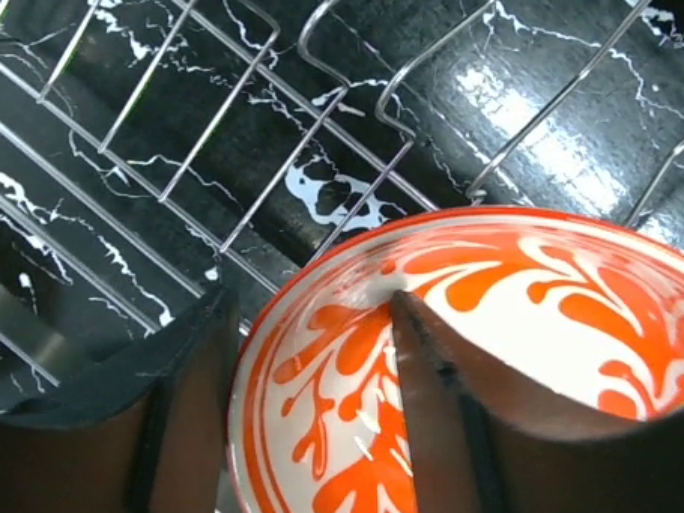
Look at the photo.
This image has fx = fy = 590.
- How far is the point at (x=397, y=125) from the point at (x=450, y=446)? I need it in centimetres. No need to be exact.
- About 16 cm
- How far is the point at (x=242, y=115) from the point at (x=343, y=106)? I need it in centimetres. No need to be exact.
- About 4 cm
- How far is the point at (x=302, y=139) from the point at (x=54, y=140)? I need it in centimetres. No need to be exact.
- About 11 cm
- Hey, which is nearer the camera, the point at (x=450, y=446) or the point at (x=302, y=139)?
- The point at (x=450, y=446)
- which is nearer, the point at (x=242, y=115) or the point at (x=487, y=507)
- The point at (x=487, y=507)
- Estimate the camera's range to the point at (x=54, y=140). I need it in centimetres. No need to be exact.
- About 25 cm
